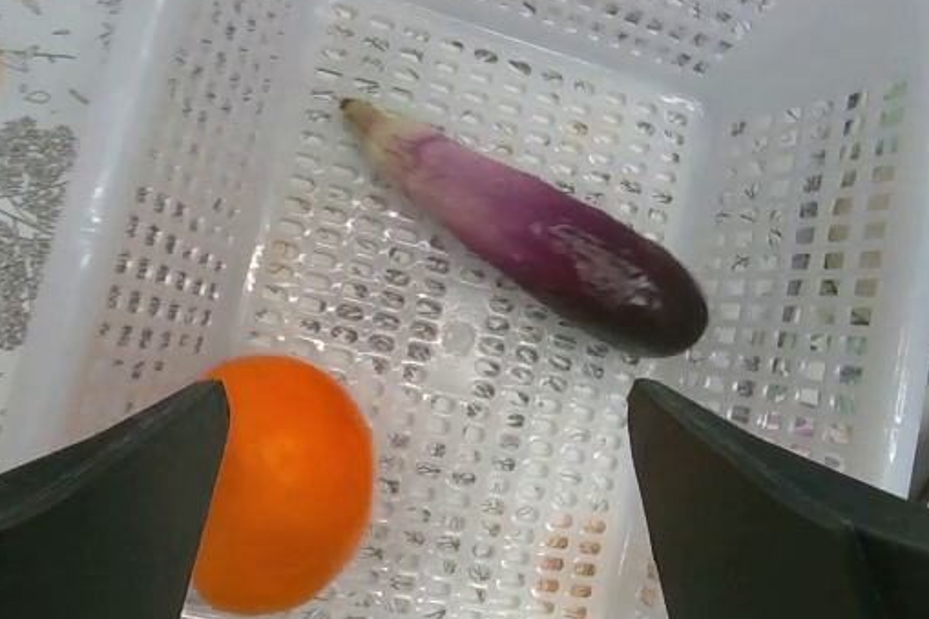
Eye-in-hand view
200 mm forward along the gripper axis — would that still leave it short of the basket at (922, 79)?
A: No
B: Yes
A
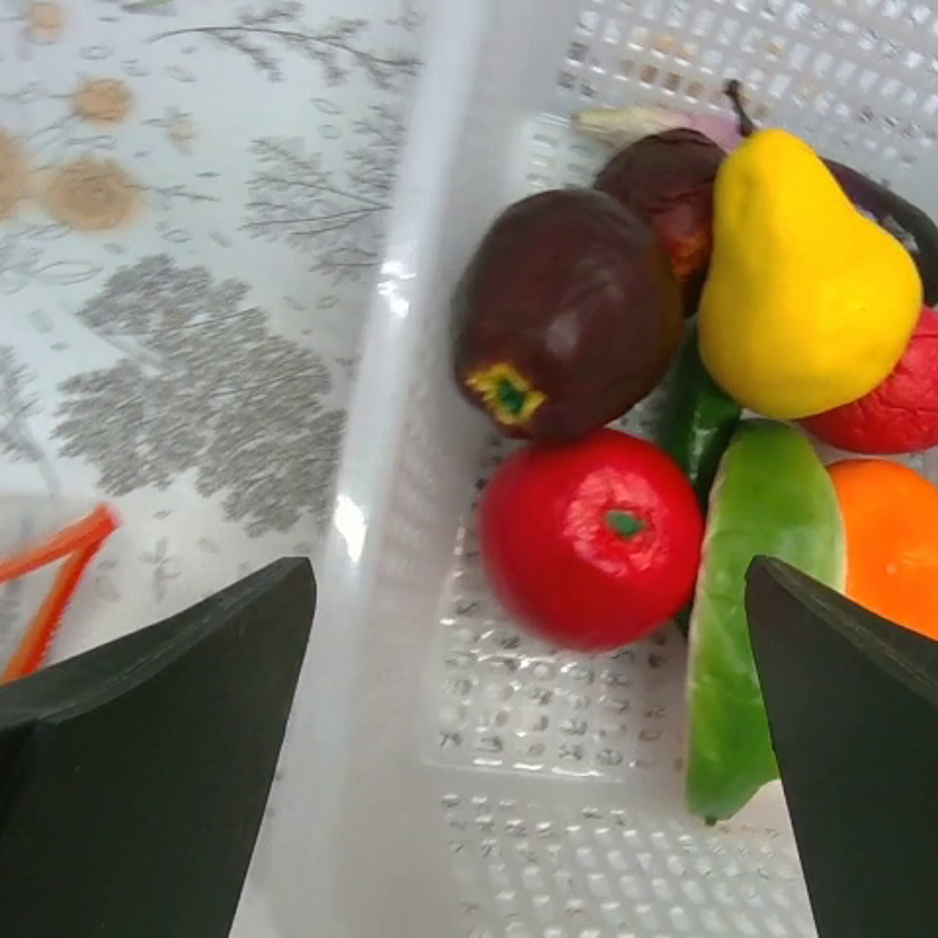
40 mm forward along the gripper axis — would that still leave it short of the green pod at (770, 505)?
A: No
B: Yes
B
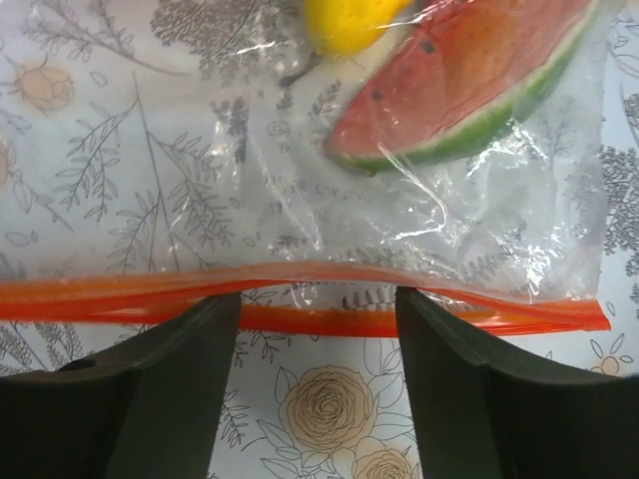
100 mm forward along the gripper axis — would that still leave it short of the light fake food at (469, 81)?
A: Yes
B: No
B
